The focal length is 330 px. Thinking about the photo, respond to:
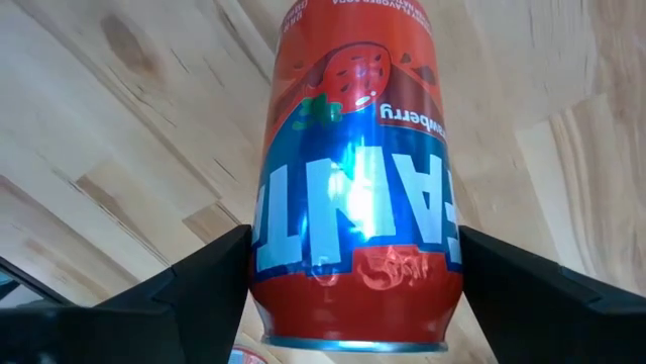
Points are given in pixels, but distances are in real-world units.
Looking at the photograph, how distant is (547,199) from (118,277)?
340 millimetres

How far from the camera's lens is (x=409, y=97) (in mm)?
95

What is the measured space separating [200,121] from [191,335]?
6.00 inches

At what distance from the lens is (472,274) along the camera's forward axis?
0.299 feet

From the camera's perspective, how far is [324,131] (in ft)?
0.293

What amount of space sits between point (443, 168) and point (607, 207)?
17.1 cm

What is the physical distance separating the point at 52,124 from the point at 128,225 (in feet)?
0.279

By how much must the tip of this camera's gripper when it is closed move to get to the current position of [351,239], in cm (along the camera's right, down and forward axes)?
(-0.5, -0.5, -3.2)

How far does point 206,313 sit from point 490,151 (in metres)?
0.170

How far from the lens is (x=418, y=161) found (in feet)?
0.290

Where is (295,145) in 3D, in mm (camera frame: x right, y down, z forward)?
(-10, -11, 93)

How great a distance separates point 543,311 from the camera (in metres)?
0.067

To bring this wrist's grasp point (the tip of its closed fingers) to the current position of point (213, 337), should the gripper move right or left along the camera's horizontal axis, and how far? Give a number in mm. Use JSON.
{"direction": "left", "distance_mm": 37}

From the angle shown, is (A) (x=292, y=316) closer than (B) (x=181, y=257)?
Yes

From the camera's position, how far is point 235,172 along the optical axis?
211 mm

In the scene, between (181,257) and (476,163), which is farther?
(181,257)

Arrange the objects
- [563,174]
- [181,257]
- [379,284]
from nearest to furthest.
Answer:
[379,284], [563,174], [181,257]

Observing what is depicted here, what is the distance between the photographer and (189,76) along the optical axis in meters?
0.177

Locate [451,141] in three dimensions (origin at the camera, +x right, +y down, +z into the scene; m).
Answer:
(0.069, -0.023, 0.184)

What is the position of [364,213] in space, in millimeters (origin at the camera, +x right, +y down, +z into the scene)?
(9, 8, 80)

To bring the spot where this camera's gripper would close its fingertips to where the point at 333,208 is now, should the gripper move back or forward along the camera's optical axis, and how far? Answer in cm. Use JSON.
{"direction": "back", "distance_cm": 2.8}

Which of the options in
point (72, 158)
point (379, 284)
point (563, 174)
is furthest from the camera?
point (72, 158)

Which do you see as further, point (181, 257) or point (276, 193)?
point (181, 257)

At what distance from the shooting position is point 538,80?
0.161 m

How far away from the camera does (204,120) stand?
19.2 cm

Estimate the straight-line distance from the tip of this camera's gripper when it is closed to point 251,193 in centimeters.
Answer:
12.7
